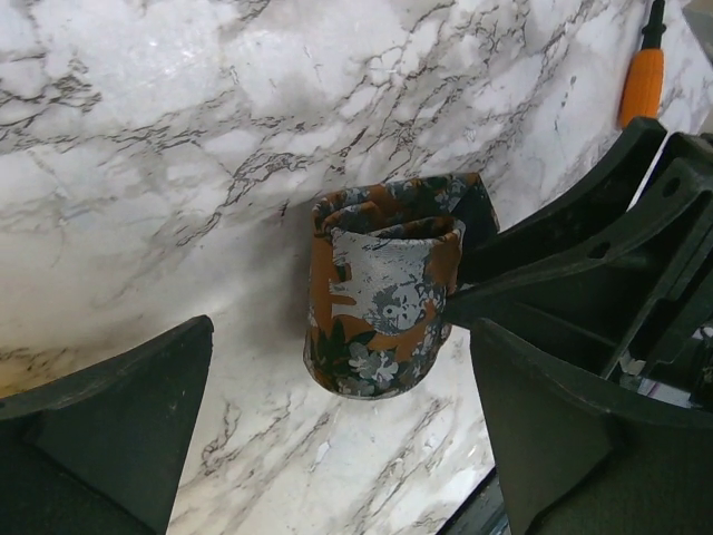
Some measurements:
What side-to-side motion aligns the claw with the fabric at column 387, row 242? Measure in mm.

right 17 millimeters

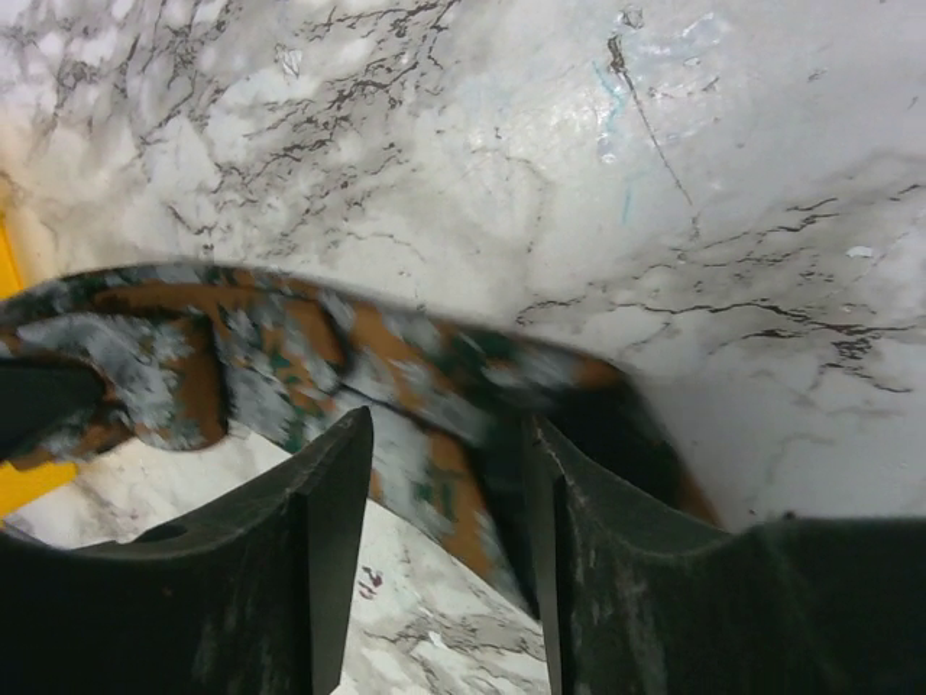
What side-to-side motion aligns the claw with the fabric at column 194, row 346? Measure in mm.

left 96 millimeters

